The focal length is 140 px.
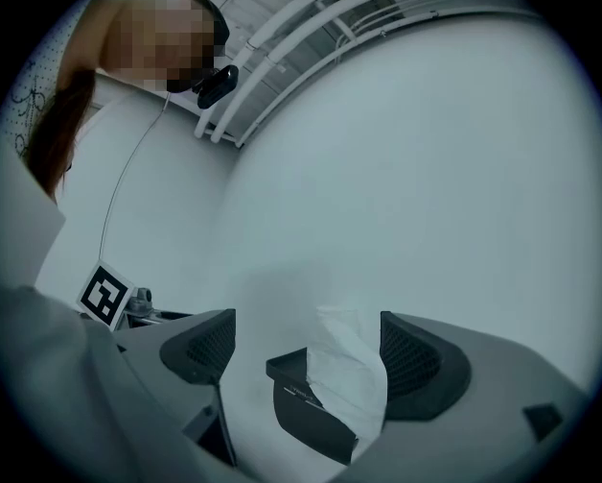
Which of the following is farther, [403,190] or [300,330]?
[300,330]

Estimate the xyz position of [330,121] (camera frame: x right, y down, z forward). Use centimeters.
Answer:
(8.7, -36.0, 35.9)

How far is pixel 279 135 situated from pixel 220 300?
2.513ft

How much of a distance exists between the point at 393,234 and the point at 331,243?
0.350 ft

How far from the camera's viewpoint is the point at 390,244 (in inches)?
7.20

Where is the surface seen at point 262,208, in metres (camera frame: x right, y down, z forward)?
(-0.131, -0.111, 0.476)

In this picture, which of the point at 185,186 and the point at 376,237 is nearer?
the point at 376,237

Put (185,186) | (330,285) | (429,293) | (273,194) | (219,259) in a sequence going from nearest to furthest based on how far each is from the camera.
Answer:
(429,293) < (330,285) < (273,194) < (219,259) < (185,186)

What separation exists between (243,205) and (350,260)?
0.538 m

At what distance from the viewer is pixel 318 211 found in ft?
0.974

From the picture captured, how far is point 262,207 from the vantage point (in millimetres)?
477

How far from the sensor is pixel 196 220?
0.843 m

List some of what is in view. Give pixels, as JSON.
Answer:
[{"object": "paper", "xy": [350, 377]}]

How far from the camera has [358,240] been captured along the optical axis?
0.221 meters

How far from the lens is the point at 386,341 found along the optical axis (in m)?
0.067

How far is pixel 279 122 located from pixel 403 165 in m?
0.770

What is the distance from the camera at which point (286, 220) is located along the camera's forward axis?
37.1 centimetres

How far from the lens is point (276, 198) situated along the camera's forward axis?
0.432 m
